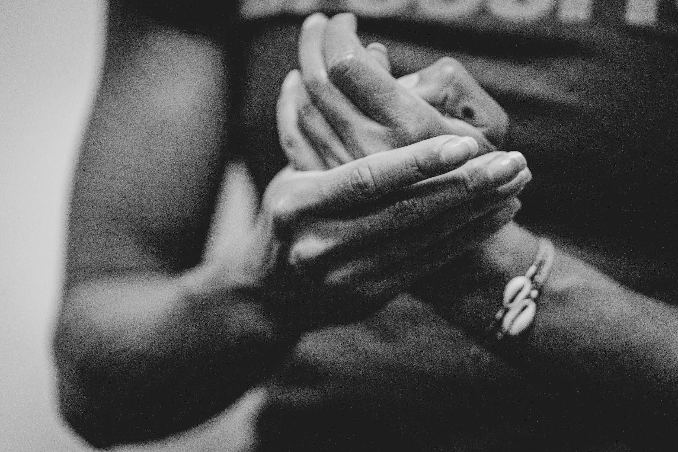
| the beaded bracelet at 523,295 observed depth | 25.7 cm |
